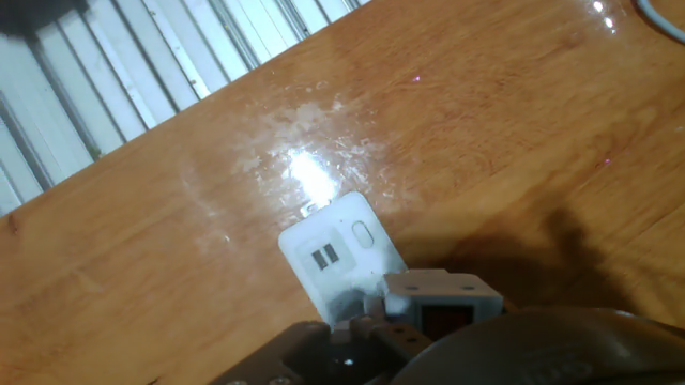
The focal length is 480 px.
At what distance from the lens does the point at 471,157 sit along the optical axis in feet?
1.184

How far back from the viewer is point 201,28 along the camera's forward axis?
0.365 meters

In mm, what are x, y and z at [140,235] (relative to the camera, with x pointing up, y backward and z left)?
(-31, -361, 155)

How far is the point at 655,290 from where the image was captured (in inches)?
14.14

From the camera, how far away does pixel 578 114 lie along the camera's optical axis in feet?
1.185

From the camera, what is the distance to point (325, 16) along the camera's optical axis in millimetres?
364

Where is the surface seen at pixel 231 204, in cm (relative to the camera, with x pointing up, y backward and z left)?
(-0.8, -36.1, 8.8)

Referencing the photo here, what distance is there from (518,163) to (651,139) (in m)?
0.100

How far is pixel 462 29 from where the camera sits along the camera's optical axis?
1.188 feet

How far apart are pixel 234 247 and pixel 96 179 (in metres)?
0.115

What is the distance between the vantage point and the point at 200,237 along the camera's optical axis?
1.184ft

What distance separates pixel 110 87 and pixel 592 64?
36.0 cm

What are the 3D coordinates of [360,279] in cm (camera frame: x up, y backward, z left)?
(-5.9, -33.6, -0.8)

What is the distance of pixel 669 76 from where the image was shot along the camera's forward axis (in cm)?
36.1

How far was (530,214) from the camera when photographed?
0.360 meters

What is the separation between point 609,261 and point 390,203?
0.549 feet

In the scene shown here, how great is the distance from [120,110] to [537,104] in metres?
0.312

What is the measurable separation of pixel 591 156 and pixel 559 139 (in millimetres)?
27
